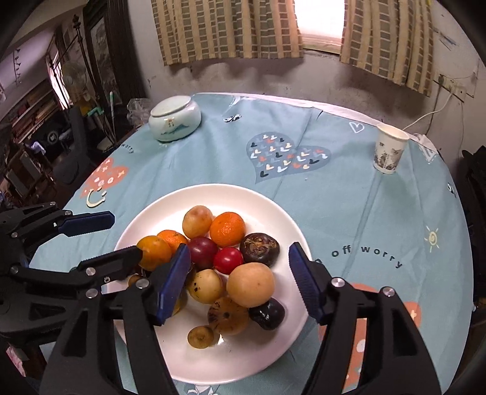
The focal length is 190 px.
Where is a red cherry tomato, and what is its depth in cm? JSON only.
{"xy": [228, 258], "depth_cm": 18.6}
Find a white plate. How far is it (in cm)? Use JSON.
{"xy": [237, 357], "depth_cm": 14.1}
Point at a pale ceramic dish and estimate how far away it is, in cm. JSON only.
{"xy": [174, 118], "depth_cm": 37.7}
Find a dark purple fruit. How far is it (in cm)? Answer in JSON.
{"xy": [269, 314], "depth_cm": 15.0}
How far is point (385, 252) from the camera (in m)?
0.192
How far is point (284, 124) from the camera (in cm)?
40.8
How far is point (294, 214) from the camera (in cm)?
25.7
